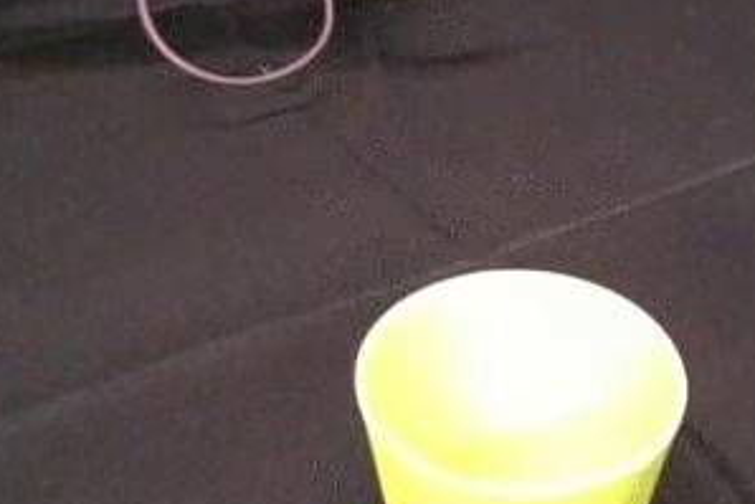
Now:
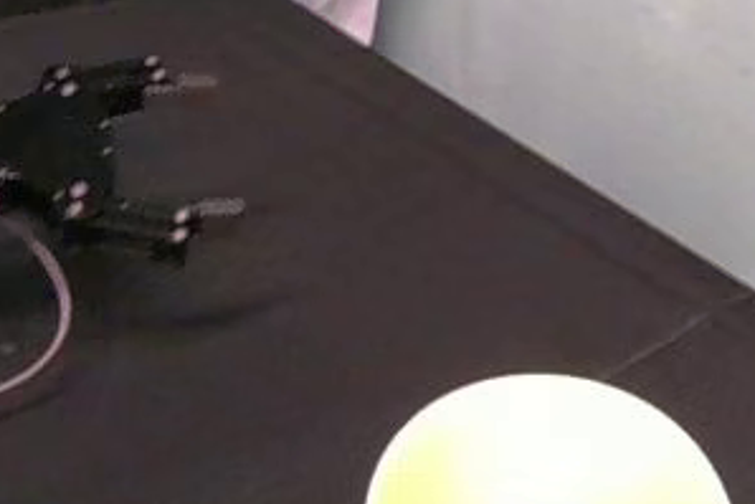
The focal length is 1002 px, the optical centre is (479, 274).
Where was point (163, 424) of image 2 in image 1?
[421, 131]
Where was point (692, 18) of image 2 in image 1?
out of view
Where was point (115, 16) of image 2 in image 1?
out of view
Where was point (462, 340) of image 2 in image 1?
[721, 83]
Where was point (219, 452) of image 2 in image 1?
[479, 153]
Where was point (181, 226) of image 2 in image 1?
out of view
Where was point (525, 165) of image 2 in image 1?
out of view
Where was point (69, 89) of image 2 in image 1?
out of view
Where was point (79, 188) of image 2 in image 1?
out of view
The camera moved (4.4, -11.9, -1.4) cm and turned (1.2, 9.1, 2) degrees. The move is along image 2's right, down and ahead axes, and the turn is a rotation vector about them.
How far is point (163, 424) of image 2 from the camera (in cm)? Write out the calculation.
Match in image 1: (421, 131)
Lens distortion: small
Without the rotation = (421, 131) rotated by (-1.2, -9.1, -2) degrees = (254, 154)
Disparity in y = 154 - 424 = -270 px
Pixels from centre = 154 - 274 = -120 px
Depth = (focal length × move down - pixels from centre × move ahead) / disparity = (1002 × (-11.9) - (-120) × (-1.4)) / (-270) = (-11923.8 - 168) / (-270) = -12091.8 / (-270) = 44.8 cm
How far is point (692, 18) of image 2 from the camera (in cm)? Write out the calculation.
Match in image 1: out of view, so can't triangulate
Depth ≈ 87.6 cm
